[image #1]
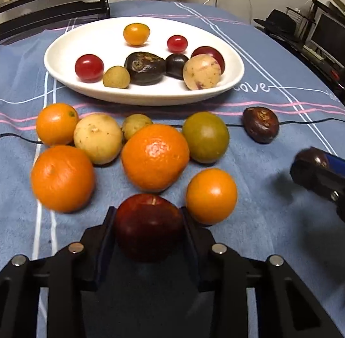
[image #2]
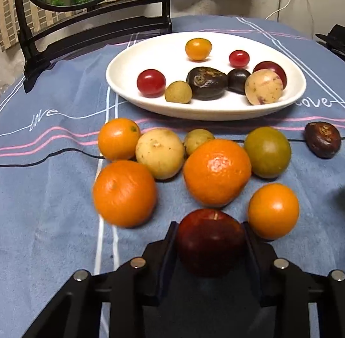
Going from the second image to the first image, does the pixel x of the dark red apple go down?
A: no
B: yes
B
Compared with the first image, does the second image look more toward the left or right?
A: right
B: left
B
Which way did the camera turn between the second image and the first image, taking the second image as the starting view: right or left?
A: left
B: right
B
